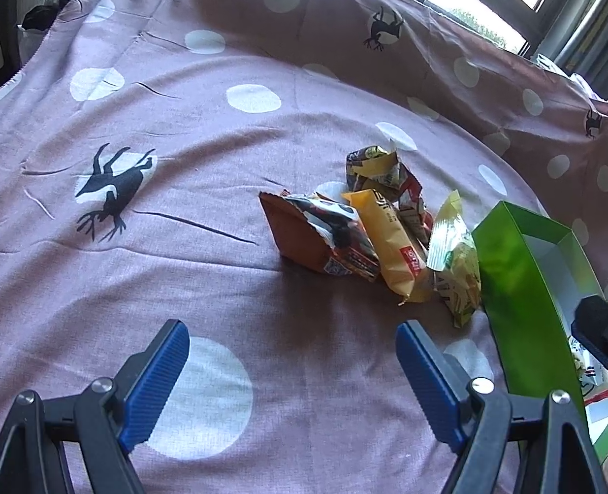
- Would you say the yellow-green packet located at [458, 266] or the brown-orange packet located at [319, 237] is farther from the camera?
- the yellow-green packet
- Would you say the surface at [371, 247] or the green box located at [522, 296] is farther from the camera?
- the green box located at [522, 296]
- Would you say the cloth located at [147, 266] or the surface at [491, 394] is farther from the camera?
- the cloth located at [147, 266]
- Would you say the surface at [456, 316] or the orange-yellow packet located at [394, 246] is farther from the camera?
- the surface at [456, 316]
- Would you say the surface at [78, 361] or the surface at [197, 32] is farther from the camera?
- the surface at [197, 32]
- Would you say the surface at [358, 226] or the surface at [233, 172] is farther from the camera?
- the surface at [233, 172]
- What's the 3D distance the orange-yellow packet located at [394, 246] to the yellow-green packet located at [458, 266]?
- approx. 6.2 centimetres
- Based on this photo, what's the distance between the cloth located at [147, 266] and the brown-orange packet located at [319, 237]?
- approx. 10.5 centimetres
